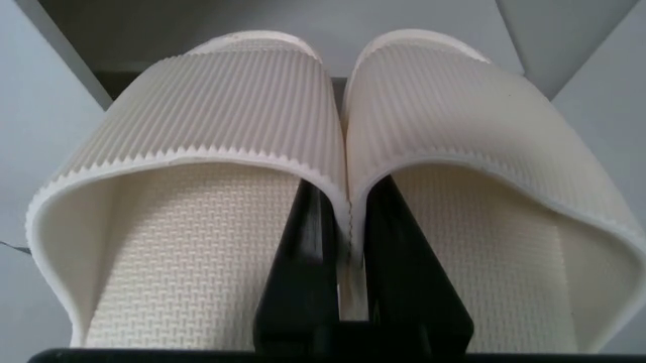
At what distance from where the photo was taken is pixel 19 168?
0.235 m

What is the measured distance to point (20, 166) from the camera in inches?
9.17
